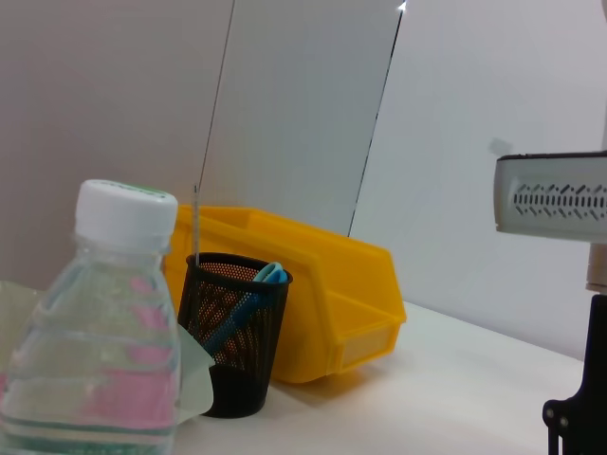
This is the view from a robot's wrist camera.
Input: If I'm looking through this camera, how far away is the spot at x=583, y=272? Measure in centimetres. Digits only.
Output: 81.0
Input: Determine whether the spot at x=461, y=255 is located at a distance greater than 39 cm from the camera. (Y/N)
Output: Y
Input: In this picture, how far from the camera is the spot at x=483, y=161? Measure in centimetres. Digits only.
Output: 86.8
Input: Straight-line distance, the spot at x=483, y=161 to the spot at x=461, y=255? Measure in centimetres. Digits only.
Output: 14.5
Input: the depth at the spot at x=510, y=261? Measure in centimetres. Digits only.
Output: 85.5
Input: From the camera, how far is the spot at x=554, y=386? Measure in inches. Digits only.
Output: 26.3
